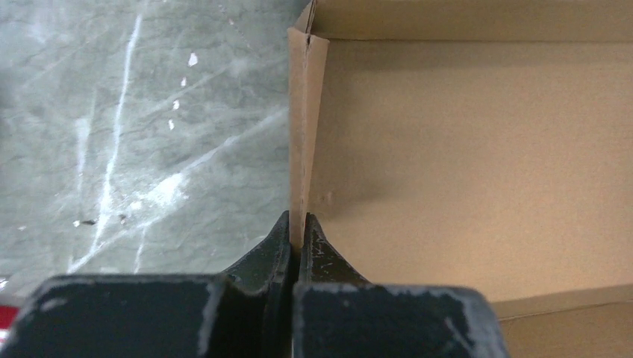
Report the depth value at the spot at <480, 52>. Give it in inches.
6 inches.

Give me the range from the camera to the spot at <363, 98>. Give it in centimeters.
I'd say 15 centimeters.

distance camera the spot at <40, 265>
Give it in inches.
It's roughly 6 inches from the lens.

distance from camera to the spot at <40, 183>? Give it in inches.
I'd say 6 inches.

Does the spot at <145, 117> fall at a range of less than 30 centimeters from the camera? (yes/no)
yes

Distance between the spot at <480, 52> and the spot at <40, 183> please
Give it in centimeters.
Just about 21 centimeters.

